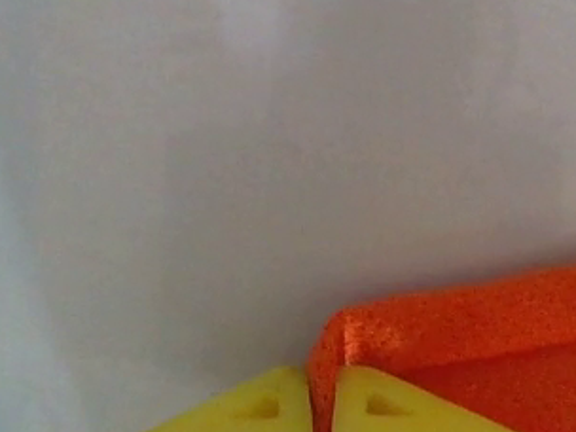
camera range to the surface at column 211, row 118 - 91 mm
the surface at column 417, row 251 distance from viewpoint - 94 mm
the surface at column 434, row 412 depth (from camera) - 81 mm
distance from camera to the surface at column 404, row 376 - 96 mm
